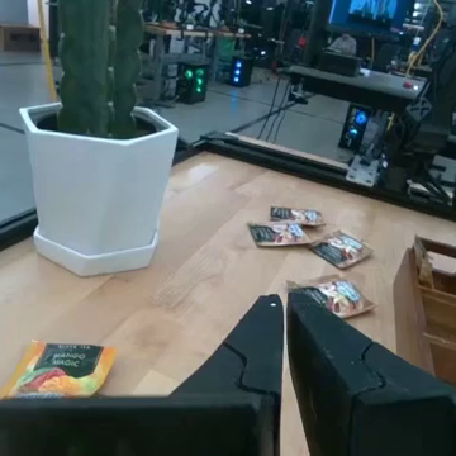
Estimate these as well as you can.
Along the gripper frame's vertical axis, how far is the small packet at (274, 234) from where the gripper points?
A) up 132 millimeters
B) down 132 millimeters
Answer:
B) down 132 millimeters
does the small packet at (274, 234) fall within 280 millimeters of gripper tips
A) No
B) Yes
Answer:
A) No
